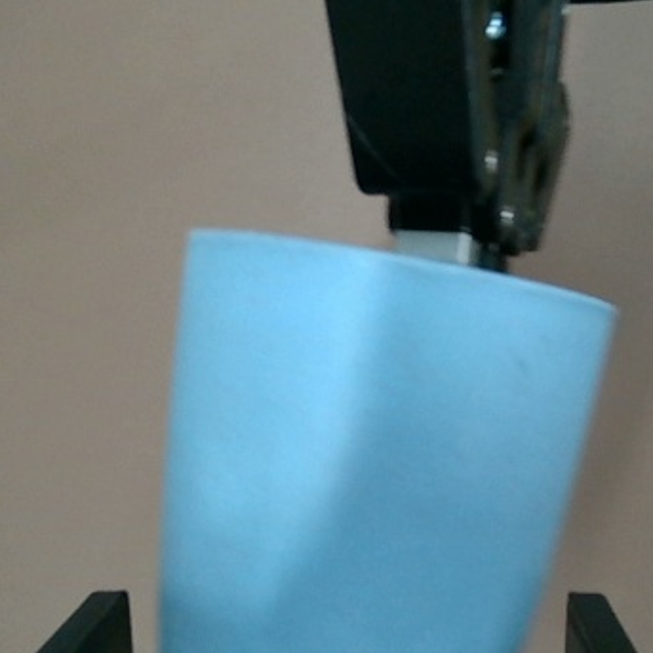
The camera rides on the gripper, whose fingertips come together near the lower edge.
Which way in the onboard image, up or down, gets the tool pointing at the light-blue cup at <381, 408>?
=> up
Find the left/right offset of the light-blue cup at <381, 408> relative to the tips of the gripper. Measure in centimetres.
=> right by 0.8
